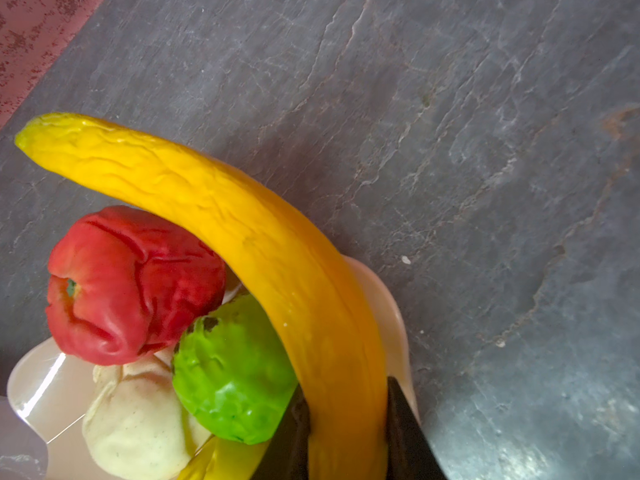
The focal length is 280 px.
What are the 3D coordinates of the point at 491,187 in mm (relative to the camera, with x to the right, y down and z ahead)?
(99, -29, 154)

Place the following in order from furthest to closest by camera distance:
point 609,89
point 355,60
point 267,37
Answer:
point 267,37
point 355,60
point 609,89

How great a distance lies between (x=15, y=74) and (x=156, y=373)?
1.507 feet

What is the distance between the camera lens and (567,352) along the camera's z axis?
0.130m

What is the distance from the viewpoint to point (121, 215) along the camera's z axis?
132mm

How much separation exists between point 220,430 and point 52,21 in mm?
491

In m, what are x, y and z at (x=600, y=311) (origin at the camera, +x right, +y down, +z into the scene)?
(0.138, 0.033, 0.127)

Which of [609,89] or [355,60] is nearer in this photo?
[609,89]

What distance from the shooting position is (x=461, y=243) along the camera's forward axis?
15.6 cm

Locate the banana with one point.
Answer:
(252, 253)

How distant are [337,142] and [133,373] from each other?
0.175m

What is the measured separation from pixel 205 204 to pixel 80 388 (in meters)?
0.189

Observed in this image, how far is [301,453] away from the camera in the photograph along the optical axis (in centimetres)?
7.6

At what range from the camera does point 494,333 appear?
0.144 m

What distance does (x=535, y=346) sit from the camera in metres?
0.136

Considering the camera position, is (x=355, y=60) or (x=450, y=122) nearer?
(x=450, y=122)

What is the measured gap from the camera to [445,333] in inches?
6.05

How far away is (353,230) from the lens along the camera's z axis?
0.184 m
